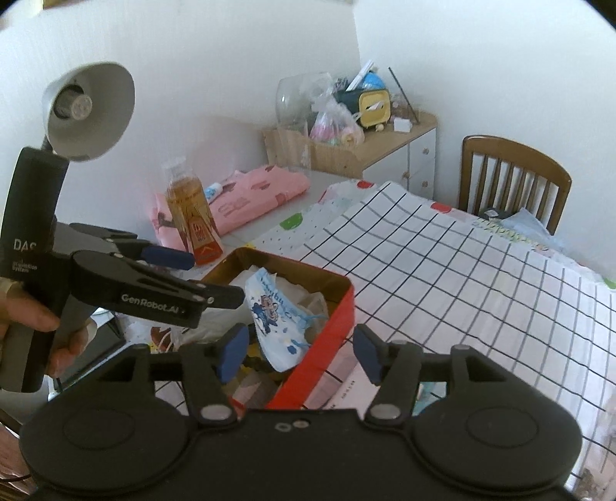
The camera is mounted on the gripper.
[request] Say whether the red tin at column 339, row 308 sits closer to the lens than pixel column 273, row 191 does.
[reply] yes
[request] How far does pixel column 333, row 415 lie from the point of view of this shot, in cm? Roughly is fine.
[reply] 6 cm
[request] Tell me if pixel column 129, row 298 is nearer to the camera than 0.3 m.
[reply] yes
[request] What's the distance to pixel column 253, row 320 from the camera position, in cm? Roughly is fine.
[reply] 27 cm
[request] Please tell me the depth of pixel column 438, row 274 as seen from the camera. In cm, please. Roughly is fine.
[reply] 39 cm
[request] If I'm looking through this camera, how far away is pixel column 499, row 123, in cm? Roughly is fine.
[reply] 79 cm
